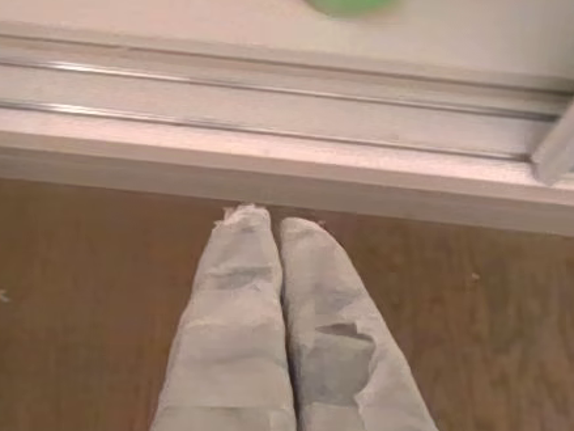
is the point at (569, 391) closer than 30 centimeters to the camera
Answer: no
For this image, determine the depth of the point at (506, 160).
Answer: approx. 0.709 meters
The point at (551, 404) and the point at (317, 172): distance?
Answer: approx. 0.267 meters
